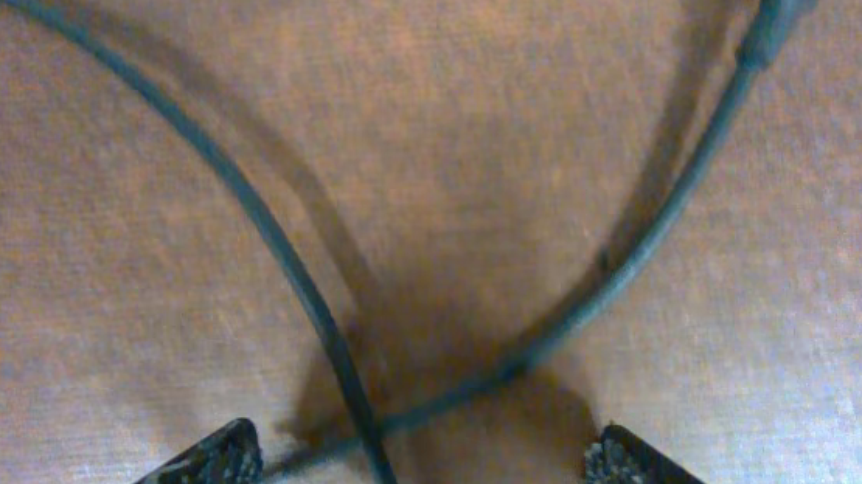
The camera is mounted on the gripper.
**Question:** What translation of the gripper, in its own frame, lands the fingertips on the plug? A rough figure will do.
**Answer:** right 7cm, then up 7cm, then forward 4cm

